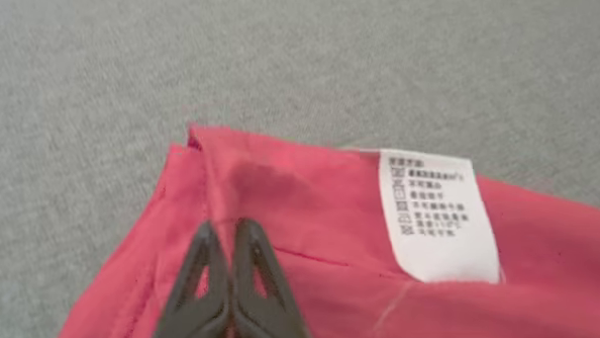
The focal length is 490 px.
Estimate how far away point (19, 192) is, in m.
0.161
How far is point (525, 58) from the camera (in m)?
0.221
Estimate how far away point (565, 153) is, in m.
0.190
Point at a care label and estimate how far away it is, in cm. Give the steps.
Location: (438, 216)
Opposite edges: (387, 226), (484, 207)
Apparent span = sqrt((484 - 387)^2 + (226 - 207)^2) = 99 px
Real span: about 2.8 cm
Distance = focal length * real span / apparent span = 490 * 2.8 / 99 = 13.9 cm
